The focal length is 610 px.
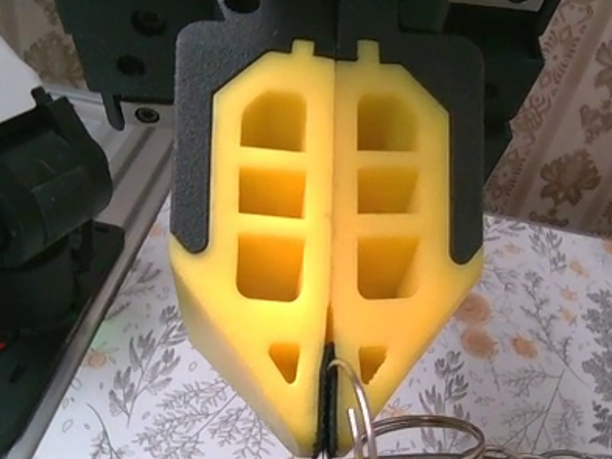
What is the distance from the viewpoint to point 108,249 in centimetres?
47.1

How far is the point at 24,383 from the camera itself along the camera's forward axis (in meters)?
0.367

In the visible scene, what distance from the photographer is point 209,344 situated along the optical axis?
10.3cm

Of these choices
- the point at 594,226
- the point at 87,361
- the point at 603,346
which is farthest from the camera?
the point at 594,226

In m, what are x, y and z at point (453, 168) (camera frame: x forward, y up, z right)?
(0.102, 0.010, 0.025)

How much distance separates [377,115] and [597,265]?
0.541 meters

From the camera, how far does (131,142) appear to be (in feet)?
1.995

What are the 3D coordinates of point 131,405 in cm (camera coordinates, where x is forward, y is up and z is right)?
(37.7, -10.9, -10.8)

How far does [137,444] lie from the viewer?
356 mm

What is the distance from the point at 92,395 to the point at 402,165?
1.095 feet

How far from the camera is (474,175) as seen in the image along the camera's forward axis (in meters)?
0.103

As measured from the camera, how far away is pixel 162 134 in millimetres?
628

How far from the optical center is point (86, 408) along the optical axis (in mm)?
370

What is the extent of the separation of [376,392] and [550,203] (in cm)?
65.7

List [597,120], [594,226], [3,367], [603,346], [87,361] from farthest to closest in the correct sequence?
[594,226], [597,120], [603,346], [87,361], [3,367]

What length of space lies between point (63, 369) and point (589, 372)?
0.384m

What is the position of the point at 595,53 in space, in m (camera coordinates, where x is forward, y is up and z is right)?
(0.585, 0.171, 0.282)

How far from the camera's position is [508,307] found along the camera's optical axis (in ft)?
1.654

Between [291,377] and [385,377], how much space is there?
0.59 inches

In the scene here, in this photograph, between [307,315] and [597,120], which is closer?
[307,315]
